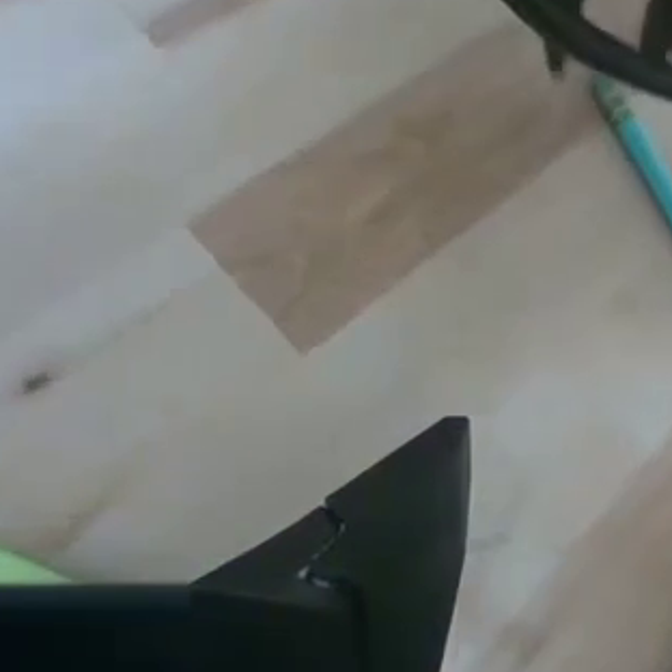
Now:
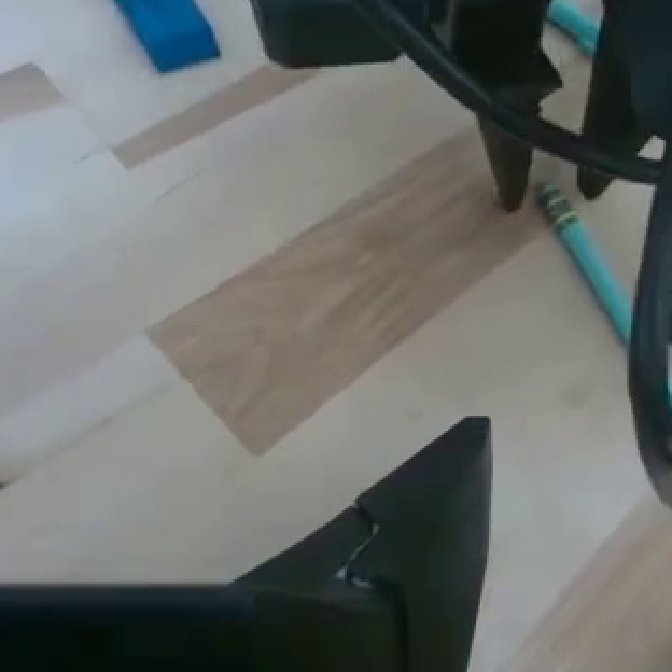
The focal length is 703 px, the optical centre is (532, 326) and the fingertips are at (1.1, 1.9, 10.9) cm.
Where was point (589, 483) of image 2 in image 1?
[636, 389]
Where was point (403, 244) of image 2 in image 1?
[452, 136]
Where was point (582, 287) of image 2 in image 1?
[638, 186]
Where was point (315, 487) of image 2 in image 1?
[357, 396]
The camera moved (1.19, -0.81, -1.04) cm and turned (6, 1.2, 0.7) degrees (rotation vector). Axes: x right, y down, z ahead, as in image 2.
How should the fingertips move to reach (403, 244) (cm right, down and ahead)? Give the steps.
Same point in image 1: (452, 136)
Lens distortion: small
Corrected for the turn = (452, 136) rotated by (-6, -1.2, -0.7) degrees = (437, 214)
Shift in x = 437 - 403 = 34 px
Pixels from centre = 437 - 532 = -95 px
Depth = (focal length * move right - pixels from centre * move ahead) / shift = (703 * 1.19 - (-95) * (-1.04)) / 34 = (836.57 - 98.8) / 34 = 737.77 / 34 = 21.7 cm
Right of the camera = (x - centre x) * depth / focal length = (403 - 532) * 21.7 / 703 = -4.0 cm
Down from the camera = (y - centre y) * depth / focal length = (244 - 326) * 21.7 / 703 = -2.5 cm
Offset = (right, down, depth) - fingertips = (-4.0, -2.5, 21.7) - (1.1, 1.9, 10.9) = (-5.1, -4.4, 10.8) cm
Between the fingers? no
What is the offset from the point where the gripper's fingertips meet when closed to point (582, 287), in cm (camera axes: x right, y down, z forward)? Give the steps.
Same point in image 1: (638, 186)
Lens distortion: small
Corrected for the turn = (638, 186) rotated by (-6, -1.2, -0.7) degrees = (620, 260)
Shift in x = 620 - 582 = 38 px
Pixels from centre = 620 - 532 = 88 px
Depth = (focal length * move right - pixels from centre * move ahead) / shift = (703 * 1.19 - 88 * (-1.04)) / 38 = (836.57 - (-91.52)) / 38 = 928.09 / 38 = 24.4 cm
Right of the camera = (x - centre x) * depth / focal length = (582 - 532) * 24.4 / 703 = 1.7 cm
Down from the camera = (y - centre y) * depth / focal length = (287 - 326) * 24.4 / 703 = -1.4 cm
Offset = (right, down, depth) - fingertips = (1.7, -1.4, 24.4) - (1.1, 1.9, 10.9) = (0.6, -3.3, 13.5) cm
Between the fingers? no
